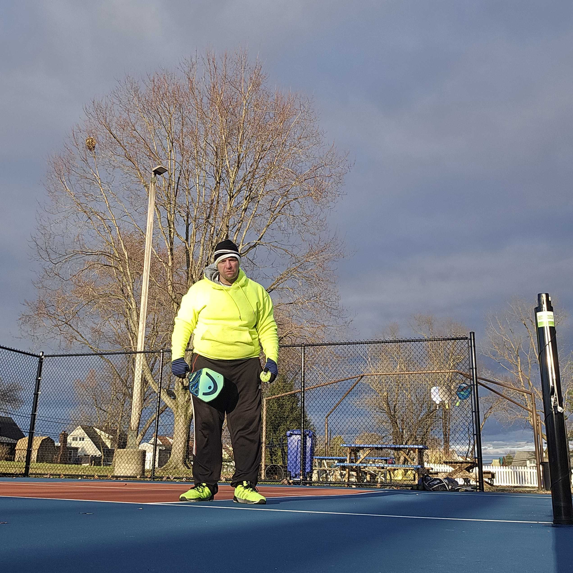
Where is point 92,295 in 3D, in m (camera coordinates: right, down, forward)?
(-5.49, 0.26, 15.69)

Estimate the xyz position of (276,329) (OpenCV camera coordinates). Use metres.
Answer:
(-0.08, 0.32, 4.09)

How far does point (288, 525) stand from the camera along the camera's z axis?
2.39 m

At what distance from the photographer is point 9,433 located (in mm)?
12539

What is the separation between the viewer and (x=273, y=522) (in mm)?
2510

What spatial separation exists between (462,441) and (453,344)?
294 centimetres

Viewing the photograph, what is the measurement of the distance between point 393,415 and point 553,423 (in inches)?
564

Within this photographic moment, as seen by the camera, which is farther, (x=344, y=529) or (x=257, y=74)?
(x=257, y=74)

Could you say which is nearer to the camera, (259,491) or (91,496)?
(91,496)

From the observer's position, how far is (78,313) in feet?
51.8

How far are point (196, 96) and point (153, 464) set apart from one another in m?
9.68

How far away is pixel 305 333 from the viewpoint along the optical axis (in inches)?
591

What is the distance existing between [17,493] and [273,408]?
995cm

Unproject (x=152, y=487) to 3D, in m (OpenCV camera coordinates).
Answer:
(-1.52, 2.28, 6.30)

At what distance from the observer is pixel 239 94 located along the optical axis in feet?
48.5

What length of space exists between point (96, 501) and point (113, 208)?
43.3 feet

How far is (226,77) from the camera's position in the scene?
1468cm

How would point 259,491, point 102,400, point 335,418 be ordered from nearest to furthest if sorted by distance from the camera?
1. point 259,491
2. point 335,418
3. point 102,400

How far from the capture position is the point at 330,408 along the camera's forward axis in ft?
31.6

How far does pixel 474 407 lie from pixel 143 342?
691 centimetres

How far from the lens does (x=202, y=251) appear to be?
14812mm

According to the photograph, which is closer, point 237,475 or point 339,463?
point 237,475

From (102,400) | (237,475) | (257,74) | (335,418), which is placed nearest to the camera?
(237,475)
